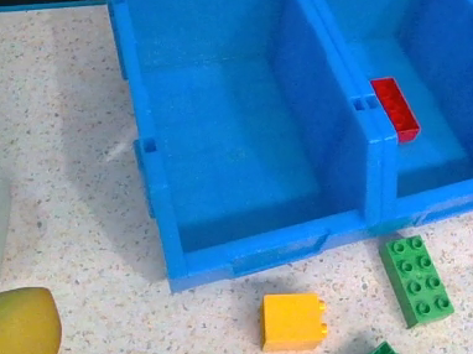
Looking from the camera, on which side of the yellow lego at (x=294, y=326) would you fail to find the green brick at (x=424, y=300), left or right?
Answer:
Left
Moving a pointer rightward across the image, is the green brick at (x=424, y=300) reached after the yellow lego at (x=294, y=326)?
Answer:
Yes
